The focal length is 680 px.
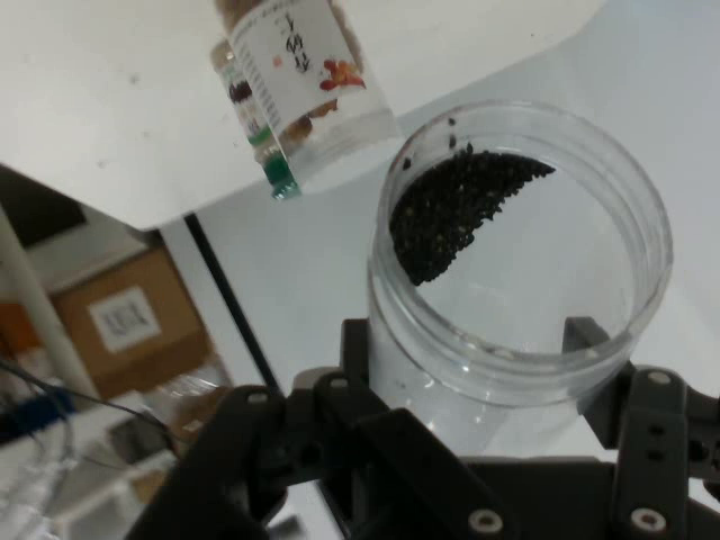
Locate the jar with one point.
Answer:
(449, 371)

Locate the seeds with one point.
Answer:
[457, 208]

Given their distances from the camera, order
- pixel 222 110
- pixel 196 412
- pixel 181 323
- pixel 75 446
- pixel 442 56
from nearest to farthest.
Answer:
pixel 222 110, pixel 442 56, pixel 75 446, pixel 181 323, pixel 196 412

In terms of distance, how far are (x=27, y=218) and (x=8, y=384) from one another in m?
0.313

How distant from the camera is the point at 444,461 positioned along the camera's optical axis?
0.344 ft

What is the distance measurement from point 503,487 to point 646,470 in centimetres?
2.2

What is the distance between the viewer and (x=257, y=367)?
3.062 feet

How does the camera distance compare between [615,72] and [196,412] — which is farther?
[196,412]

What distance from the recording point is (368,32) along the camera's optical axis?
0.531 metres

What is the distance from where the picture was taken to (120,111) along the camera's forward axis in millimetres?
466

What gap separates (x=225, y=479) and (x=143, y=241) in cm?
120.9

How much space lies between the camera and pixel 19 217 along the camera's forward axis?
1.268 meters

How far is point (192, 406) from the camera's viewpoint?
160.5 cm

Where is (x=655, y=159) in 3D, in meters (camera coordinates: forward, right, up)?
(1.060, 0.454, 0.170)

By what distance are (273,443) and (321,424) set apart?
0.034 feet

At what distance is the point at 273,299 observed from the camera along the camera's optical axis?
45.09 inches

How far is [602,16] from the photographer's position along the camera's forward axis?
1046mm

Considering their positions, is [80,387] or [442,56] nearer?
[442,56]

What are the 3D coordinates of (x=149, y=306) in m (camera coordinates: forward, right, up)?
(1.306, -0.406, -0.072)
